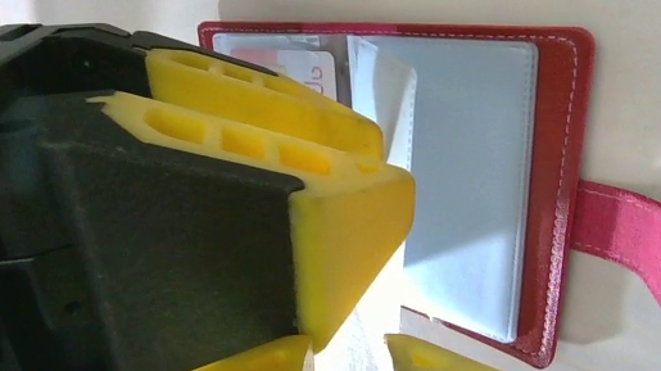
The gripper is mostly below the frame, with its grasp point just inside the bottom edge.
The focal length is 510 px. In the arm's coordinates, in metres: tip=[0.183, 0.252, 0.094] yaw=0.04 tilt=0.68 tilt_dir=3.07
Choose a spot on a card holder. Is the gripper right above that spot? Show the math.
Card holder: at (619, 225)
Where the gripper would land: (512, 216)
Gap right in the image ≈ 0.027 m
Gap up in the image ≈ 0.005 m
Image right, in the arm's axes = (cos(yaw), sin(yaw)) = (cos(0.04), sin(0.04)) = (0.999, 0.040)
Image up, in the arm's axes = (-sin(yaw), cos(yaw)) = (-0.040, 0.999)
Move = gap right * image right + gap up * image up = 0.027 * (0.999, 0.040) + 0.005 * (-0.040, 0.999) = (0.027, 0.006) m
Goal = tip + move = (0.183, 0.252) + (0.027, 0.006) = (0.210, 0.258) m
Length of the move = sqrt(0.027^2 + 0.006^2) = 0.028 m
Lined up (within 0.02 m)? 0.028 >= 0.02, so no
